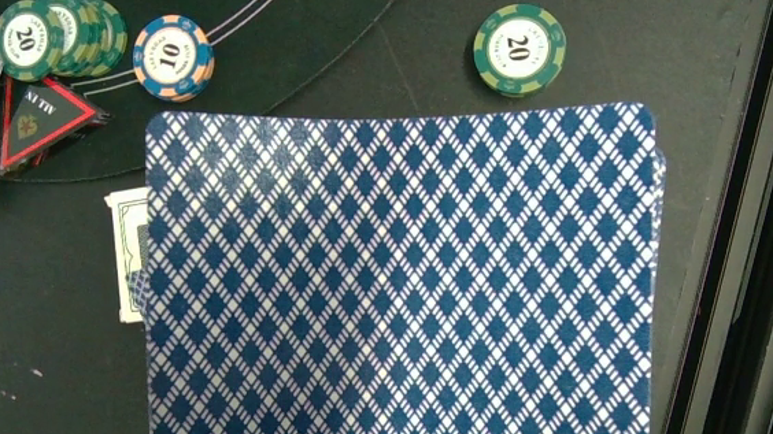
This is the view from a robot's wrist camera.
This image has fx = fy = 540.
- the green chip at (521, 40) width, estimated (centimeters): 4.0
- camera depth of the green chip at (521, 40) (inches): 9.4
